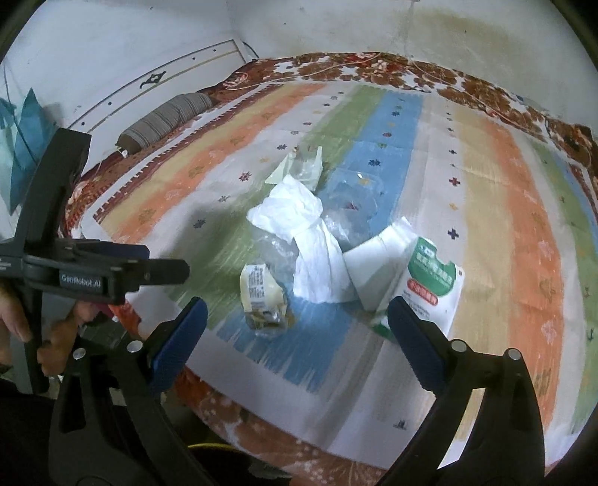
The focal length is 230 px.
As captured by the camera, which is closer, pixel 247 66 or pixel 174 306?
pixel 174 306

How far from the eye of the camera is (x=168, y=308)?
0.771 ft

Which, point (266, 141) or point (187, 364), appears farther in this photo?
point (266, 141)

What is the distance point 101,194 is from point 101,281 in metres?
0.579

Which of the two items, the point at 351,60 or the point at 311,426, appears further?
the point at 351,60

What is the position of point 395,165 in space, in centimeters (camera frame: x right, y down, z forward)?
(16.5, -11.8, 34.6)

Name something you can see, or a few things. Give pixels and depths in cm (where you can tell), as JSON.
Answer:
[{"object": "white wall", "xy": [112, 45]}, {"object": "crumpled yellow wrapper", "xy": [262, 292], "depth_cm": 21.9}, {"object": "cream packet", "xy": [303, 166], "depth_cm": 30.9}, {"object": "floral bedsheet", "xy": [374, 64], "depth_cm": 74.5}, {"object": "striped bolster pillow", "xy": [165, 116], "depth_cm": 65.5}, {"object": "green-and-white carton", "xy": [426, 277], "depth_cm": 18.2}]

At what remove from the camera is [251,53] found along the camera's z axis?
1.030m

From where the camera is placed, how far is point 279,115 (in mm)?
552

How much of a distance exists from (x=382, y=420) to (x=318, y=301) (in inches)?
5.02

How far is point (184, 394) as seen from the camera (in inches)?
7.15

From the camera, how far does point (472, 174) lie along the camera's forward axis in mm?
310

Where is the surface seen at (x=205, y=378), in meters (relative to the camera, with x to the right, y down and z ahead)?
(-0.089, 0.140, 0.181)

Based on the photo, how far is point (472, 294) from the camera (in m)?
0.195

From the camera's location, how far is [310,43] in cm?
85.7

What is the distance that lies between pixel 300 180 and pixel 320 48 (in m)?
1.037

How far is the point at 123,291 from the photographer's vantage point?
0.090 m

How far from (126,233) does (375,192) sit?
429 millimetres
